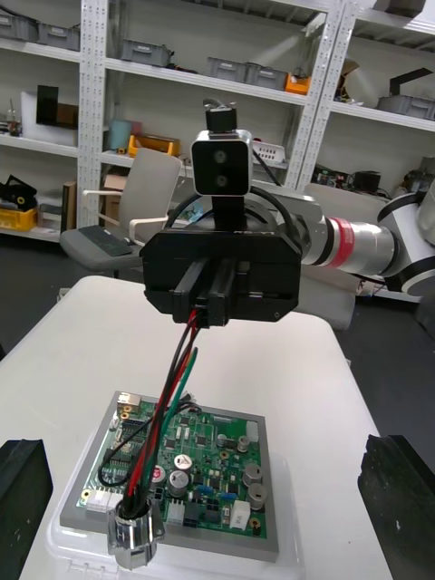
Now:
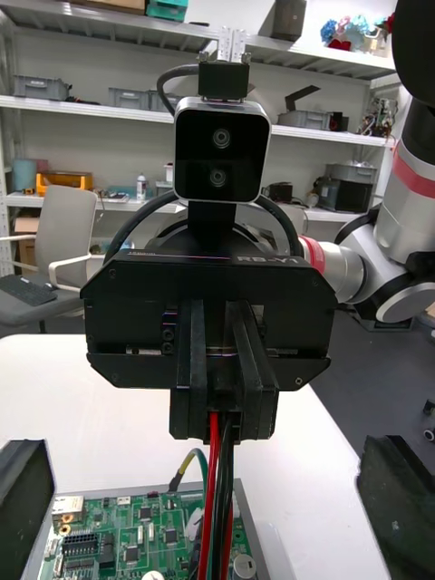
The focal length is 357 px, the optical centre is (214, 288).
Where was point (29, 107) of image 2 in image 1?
[133, 71]
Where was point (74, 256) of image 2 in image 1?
[153, 216]
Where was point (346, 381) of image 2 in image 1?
[396, 384]
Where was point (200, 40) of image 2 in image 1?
[308, 12]
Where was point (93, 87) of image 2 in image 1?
[194, 55]
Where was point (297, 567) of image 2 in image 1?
[301, 507]
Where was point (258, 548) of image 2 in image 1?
[268, 465]
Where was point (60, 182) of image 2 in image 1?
[150, 146]
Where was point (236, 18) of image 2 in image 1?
out of view
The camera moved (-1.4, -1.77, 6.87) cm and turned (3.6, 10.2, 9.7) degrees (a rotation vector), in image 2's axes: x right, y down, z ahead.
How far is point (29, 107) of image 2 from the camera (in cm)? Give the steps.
In image 1: (133, 71)
Lens distortion: small
Corrected for the turn = (133, 71) rotated by (-3.6, -10.2, -9.7) degrees = (31, 110)
Disparity in y = 110 - 107 = 3 px, too small to triangulate
Depth ≈ 204.5 cm
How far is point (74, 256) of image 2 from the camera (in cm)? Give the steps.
In image 1: (153, 216)
Lens distortion: small
Corrected for the turn = (153, 216) rotated by (-3.6, -10.2, -9.7) degrees = (76, 253)
Disparity in y = 253 - 256 = -3 px, too small to triangulate
Depth ≈ 170.7 cm
